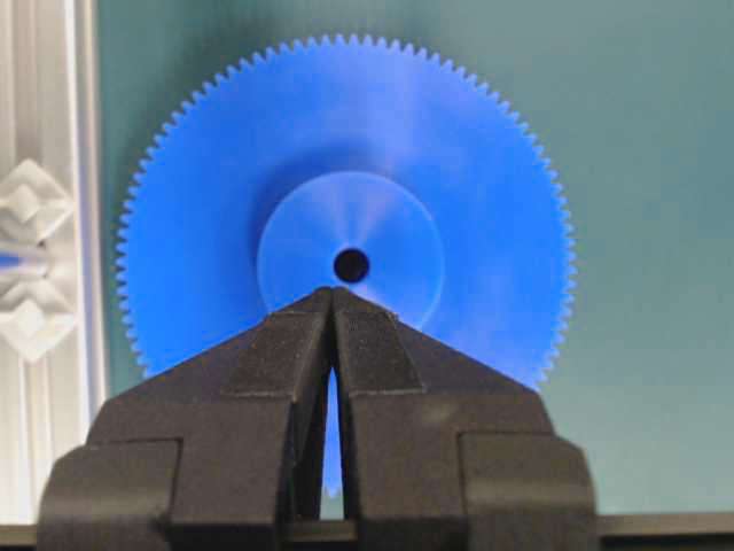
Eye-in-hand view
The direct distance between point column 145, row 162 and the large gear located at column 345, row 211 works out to 7.1 cm.
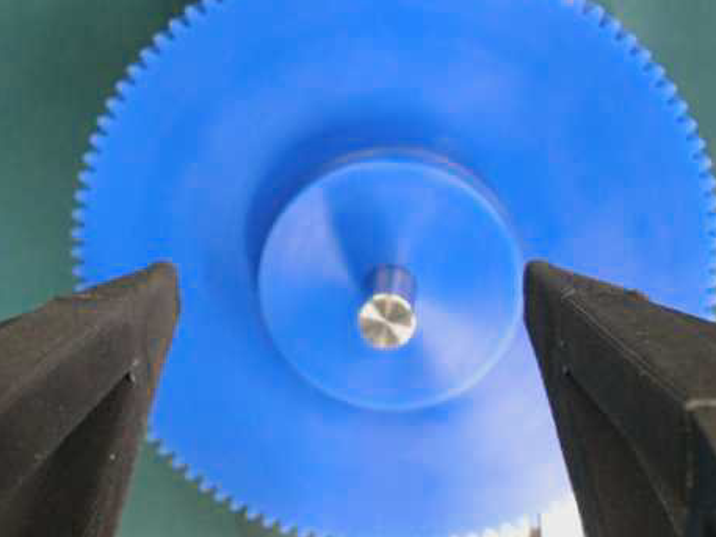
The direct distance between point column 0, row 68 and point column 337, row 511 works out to 15.2 cm.
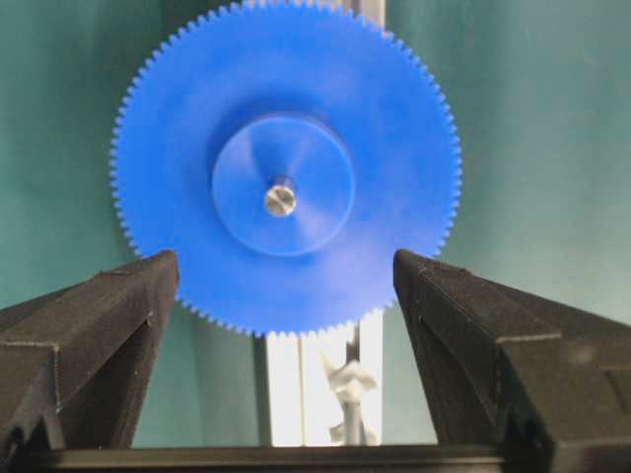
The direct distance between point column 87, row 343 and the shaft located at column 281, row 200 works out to 14.4 cm.
